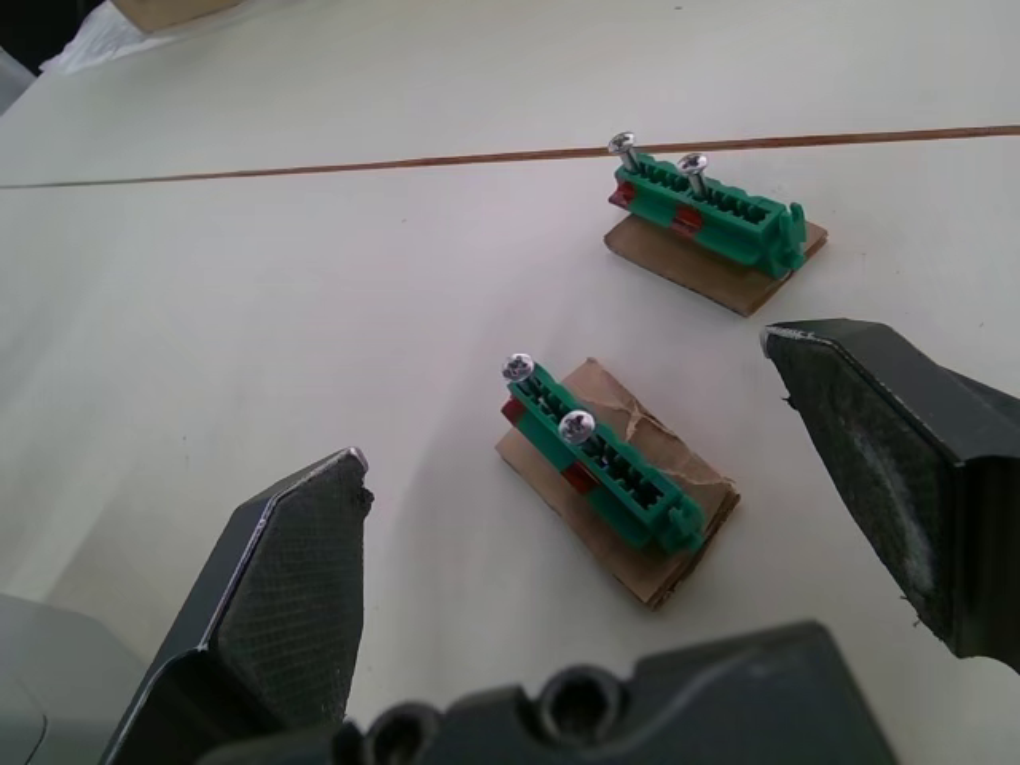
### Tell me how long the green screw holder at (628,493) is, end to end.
4.7 cm.

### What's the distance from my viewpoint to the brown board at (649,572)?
11.6 cm.

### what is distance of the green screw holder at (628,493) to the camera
11.1 cm.

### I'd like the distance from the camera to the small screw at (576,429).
11.5 cm.

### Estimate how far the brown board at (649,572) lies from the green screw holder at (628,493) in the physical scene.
1.7 cm.

